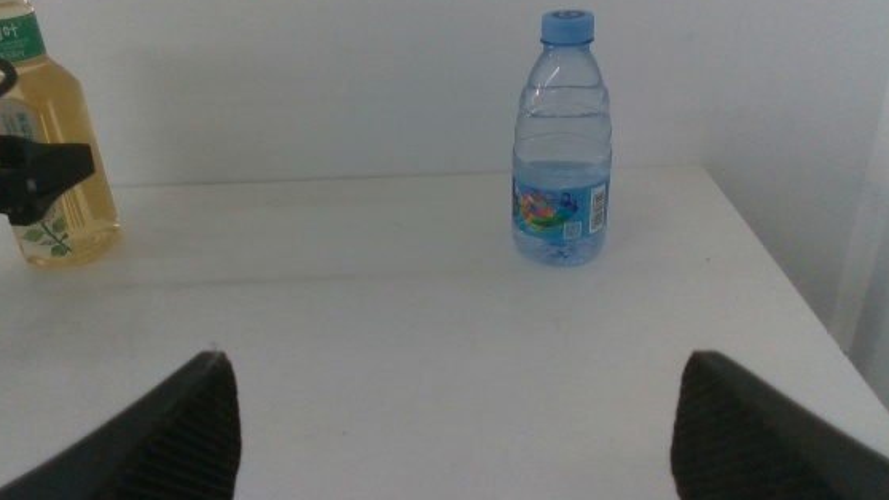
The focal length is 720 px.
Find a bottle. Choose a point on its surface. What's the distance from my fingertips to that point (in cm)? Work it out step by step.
Where the fingertips would meet: at (459, 403), depth ~ 11.9 cm
Bottle: at (563, 125), depth ~ 46.1 cm
Ahead = object depth - fingertip depth = 46.1 - 11.9 = 34.2 cm
Right of the fingertips ~ 8.6 cm
Down from the fingertips ~ -8.7 cm
Total distance = sqrt(ahead**2 + right**2 + down**2) = sqrt(34.2**2 + 8.6**2 + (-8.7)**2) = 36.3 cm
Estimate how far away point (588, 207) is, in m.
0.477
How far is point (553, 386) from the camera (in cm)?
39.6
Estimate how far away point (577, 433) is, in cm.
36.3
